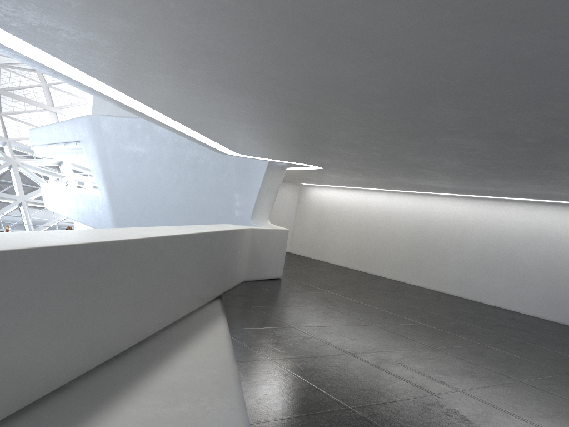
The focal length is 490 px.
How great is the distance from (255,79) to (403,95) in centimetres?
172

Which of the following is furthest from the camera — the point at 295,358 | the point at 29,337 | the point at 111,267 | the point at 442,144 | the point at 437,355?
the point at 437,355

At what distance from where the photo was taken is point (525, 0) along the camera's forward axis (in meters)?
3.12

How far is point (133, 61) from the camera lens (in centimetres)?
563

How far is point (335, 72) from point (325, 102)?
1363mm

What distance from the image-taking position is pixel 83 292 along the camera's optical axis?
19.4 feet

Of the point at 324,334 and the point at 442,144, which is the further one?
the point at 324,334

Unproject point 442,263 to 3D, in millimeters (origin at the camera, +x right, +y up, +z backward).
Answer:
(6314, -1986, -19683)

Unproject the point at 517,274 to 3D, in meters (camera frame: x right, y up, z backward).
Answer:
(8.15, -2.15, -17.22)

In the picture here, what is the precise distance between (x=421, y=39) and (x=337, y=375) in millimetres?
5248

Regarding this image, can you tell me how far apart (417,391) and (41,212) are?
158 feet

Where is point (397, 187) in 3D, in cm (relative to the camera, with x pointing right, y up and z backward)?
(444, 102, -1944)

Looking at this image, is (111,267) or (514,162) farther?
(514,162)

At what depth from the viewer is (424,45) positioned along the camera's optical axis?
161 inches

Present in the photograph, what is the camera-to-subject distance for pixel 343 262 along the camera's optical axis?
79.4 ft

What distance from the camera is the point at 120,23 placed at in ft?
14.5

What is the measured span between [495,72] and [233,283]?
34.0ft

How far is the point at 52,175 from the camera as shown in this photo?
49696 millimetres

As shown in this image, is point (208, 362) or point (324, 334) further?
point (324, 334)

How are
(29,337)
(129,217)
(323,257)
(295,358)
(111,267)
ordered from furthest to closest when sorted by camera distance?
(323,257), (129,217), (295,358), (111,267), (29,337)

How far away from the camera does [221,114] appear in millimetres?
8240

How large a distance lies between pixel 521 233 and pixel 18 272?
16603 millimetres

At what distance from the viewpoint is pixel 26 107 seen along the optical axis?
49847mm
